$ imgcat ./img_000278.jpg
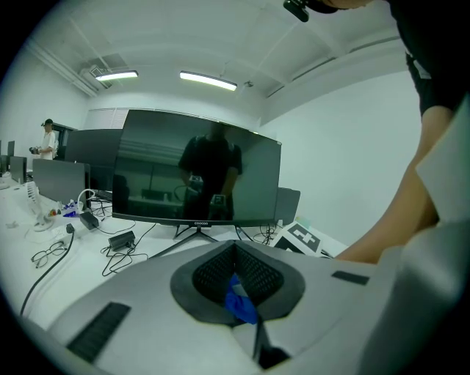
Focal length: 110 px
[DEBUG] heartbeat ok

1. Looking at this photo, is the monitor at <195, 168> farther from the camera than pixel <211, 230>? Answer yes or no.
No.
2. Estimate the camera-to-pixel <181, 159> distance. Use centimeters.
The camera is 31.9 cm from pixel <181, 159>.
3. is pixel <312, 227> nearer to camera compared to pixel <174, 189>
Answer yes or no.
No.
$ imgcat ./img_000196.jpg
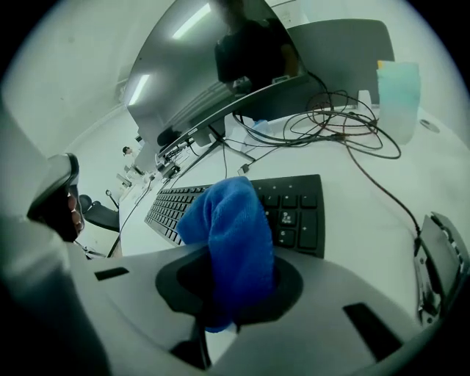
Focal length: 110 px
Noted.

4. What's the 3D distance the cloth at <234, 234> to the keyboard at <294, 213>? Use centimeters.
Roughly 6.3 cm in a straight line.
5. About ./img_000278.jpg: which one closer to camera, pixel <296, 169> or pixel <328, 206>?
Pixel <328, 206>, I think.
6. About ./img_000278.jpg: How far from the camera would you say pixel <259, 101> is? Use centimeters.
I'd say 279.0 cm.
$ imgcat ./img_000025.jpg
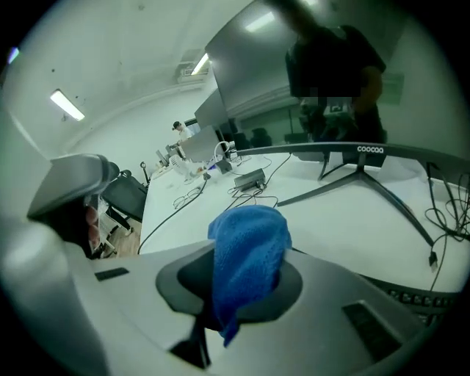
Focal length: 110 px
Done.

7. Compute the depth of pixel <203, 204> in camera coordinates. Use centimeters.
About 37.6 cm from the camera.
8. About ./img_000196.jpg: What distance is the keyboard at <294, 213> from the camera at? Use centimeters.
About 10.0 cm.
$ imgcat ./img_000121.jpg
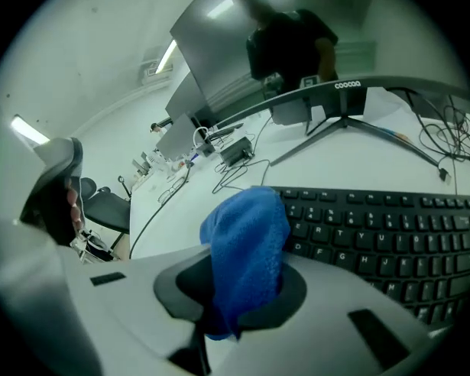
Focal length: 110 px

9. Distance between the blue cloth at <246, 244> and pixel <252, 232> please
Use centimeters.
They're about 1.0 cm apart.
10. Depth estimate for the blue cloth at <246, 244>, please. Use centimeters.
About 7.8 cm.
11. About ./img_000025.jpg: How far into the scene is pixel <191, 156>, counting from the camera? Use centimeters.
108.2 cm, roughly.
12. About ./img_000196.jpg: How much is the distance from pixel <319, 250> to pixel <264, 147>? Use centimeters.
About 23.8 cm, straight-line.
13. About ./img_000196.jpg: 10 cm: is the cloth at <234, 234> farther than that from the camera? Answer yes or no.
No.
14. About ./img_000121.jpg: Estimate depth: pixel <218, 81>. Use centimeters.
Somewhere near 20.8 cm.
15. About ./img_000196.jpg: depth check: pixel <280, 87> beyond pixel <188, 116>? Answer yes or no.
No.
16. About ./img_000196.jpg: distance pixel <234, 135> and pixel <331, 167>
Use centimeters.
It comes to 24.2 cm.
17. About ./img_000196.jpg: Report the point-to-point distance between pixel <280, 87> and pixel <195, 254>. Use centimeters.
About 27.3 cm.
